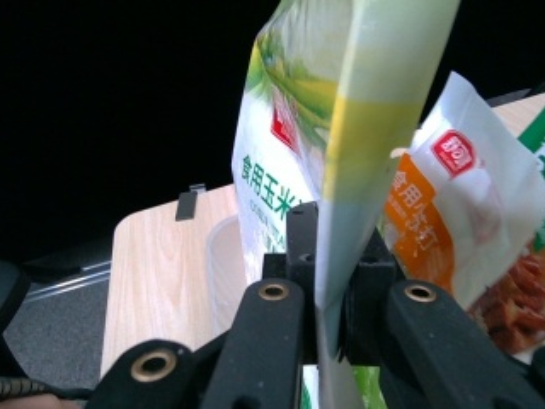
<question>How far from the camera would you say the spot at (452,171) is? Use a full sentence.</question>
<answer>The spot at (452,171) is at a depth of 21.5 cm.</answer>
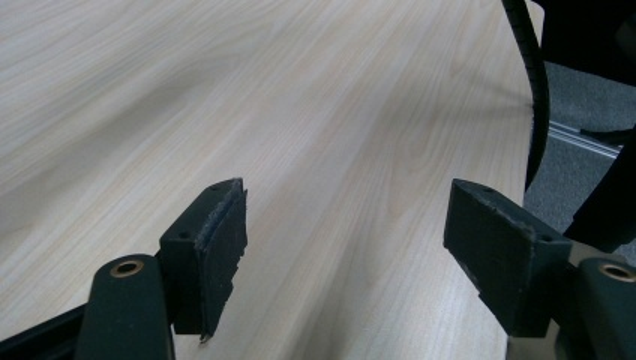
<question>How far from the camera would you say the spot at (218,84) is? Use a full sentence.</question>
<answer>The spot at (218,84) is at a depth of 24.5 cm.</answer>
